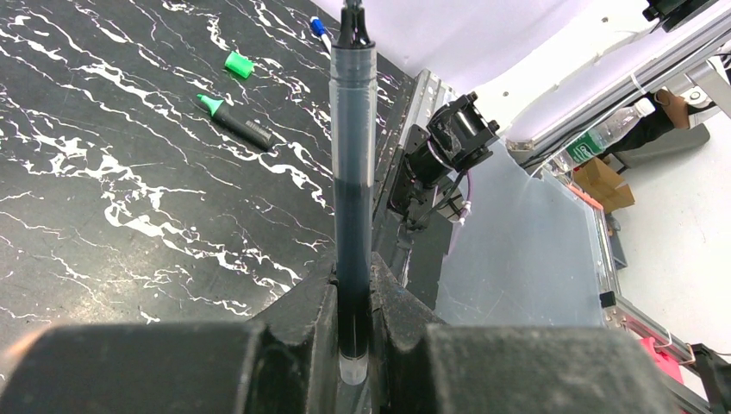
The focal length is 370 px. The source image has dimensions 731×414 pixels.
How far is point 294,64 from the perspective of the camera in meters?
0.563

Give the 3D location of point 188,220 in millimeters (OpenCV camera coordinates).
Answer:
(-167, 10, 363)

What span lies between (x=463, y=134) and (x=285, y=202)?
0.243m

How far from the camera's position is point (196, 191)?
38.1 centimetres

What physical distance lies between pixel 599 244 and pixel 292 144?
74.1 centimetres

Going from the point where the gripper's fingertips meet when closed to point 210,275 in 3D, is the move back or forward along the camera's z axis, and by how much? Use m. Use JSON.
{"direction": "forward", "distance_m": 0.201}

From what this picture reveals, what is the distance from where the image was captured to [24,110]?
0.330m

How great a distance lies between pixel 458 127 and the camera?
484mm

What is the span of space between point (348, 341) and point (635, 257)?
2860 mm

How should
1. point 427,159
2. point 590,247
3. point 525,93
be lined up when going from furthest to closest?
1. point 590,247
2. point 427,159
3. point 525,93

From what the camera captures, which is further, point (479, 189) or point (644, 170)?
point (644, 170)

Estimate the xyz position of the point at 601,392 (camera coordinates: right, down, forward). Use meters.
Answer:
(0.020, 0.015, 0.030)

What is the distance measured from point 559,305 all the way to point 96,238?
2.197 feet

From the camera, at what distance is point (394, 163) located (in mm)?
574

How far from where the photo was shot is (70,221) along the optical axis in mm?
309

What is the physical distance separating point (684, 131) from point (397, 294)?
307.1 cm

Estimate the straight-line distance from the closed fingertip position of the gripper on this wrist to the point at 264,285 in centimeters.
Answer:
25.0

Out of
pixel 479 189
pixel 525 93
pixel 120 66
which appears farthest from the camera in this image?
pixel 479 189

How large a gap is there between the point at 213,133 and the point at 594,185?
2.644 metres

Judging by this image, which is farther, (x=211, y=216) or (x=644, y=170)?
(x=644, y=170)

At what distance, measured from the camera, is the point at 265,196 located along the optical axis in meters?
0.425

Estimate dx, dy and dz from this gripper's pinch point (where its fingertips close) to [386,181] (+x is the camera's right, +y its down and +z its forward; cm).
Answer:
(4.3, -6.0, 39.8)

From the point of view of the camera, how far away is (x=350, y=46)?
0.242 ft

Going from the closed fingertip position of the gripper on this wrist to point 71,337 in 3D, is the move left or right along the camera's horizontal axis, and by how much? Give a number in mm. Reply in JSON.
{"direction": "left", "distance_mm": 24}

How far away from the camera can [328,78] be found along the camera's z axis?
0.588 m

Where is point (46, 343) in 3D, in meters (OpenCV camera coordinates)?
(-0.028, 0.012, 0.033)

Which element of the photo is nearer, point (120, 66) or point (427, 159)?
point (120, 66)
